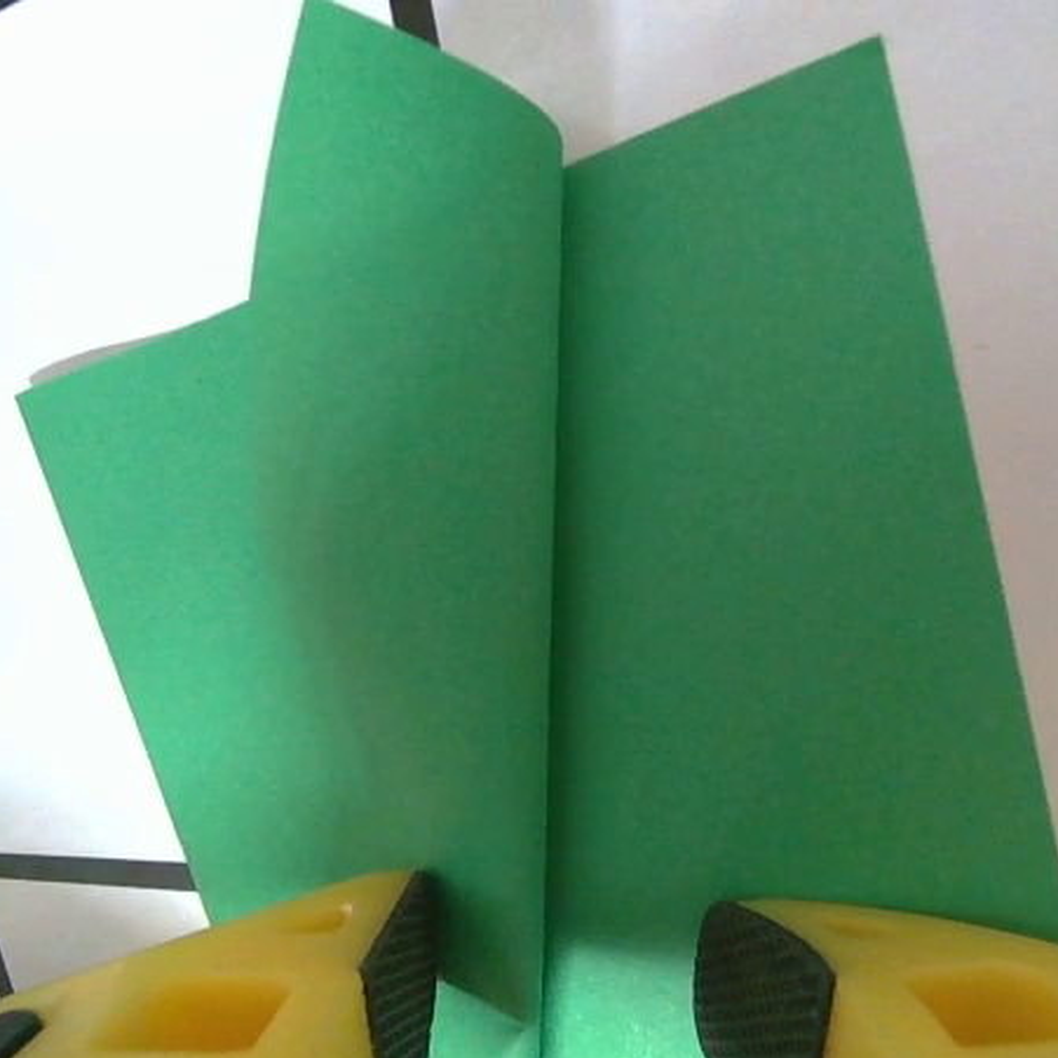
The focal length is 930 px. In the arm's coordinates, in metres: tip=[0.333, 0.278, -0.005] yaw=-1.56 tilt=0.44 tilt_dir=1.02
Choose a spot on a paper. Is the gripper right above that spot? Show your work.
Paper: at (367, 613)
Where the gripper would land: (596, 915)
Gap right in the image ≈ -0.020 m
Gap up in the image ≈ 0.032 m
Image right, in the arm's axes = (cos(yaw), sin(yaw)) = (cos(-1.56), sin(-1.56)) = (0.011, -1.000)
Image up, in the arm's axes = (-sin(yaw), cos(yaw)) = (1.000, 0.011)
Move = gap right * image right + gap up * image up = -0.020 * (0.011, -1.000) + 0.032 * (1.000, 0.011) = (0.032, 0.020) m
Target = tip + move = (0.333, 0.278) + (0.032, 0.020) = (0.365, 0.298) m
Distance to move = sqrt(0.032^2 + 0.020^2) = 0.038 m
Lined up (within 0.02 m)? 0.038 >= 0.02, so no
